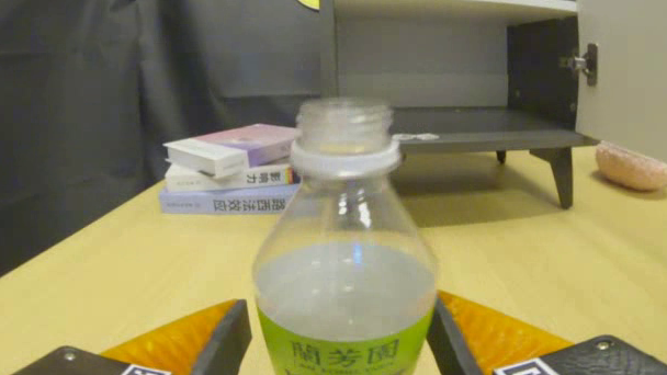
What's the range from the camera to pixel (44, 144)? Roughly 66.2 cm from the viewpoint.
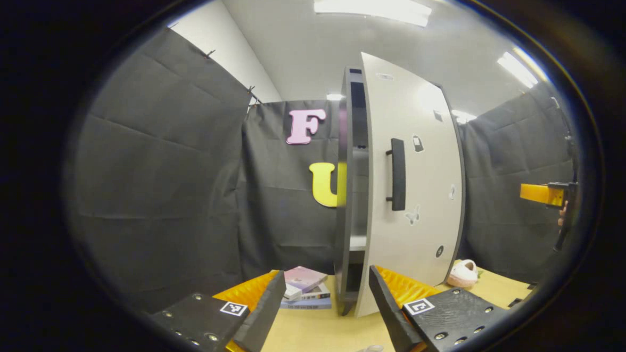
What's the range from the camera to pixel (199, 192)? Roughly 79.2 cm from the viewpoint.
